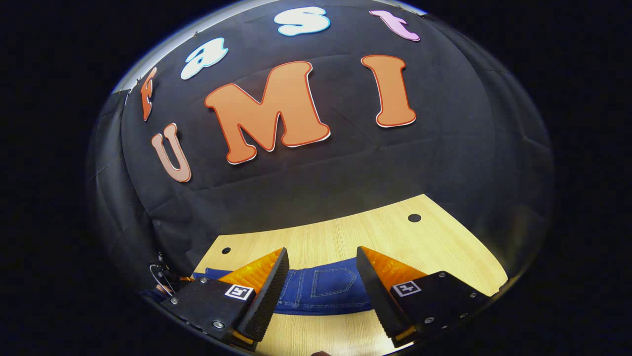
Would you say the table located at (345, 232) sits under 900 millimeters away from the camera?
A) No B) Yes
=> B
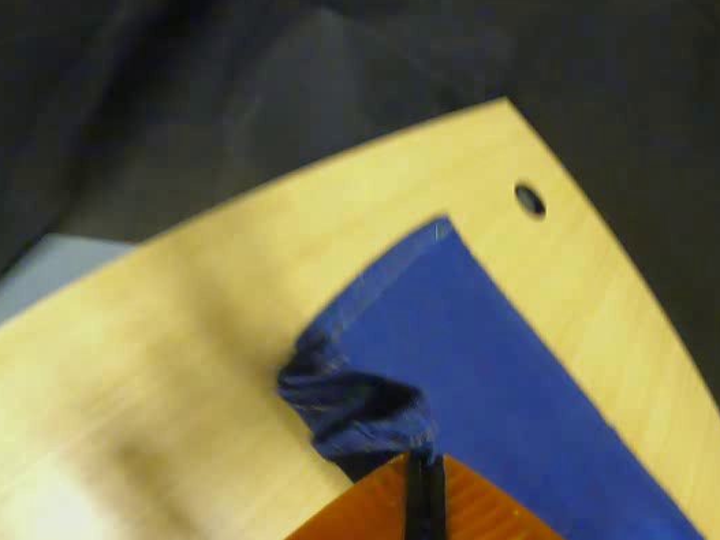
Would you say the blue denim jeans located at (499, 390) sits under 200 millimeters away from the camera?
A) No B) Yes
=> A
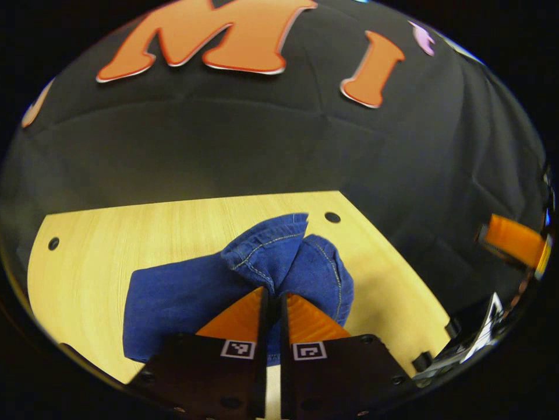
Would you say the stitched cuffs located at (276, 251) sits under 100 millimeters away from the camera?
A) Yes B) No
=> B
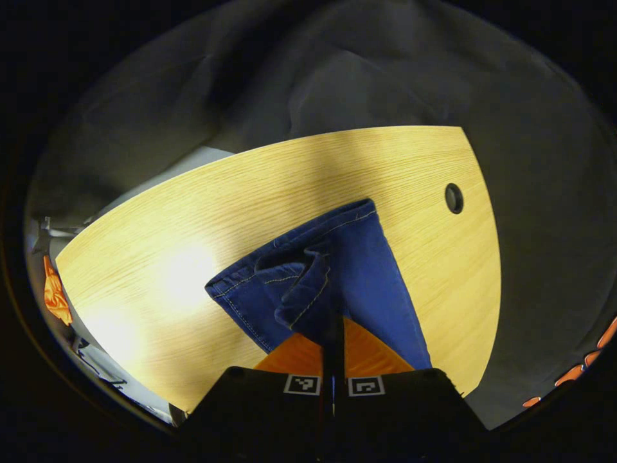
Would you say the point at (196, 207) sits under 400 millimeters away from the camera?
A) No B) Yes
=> B
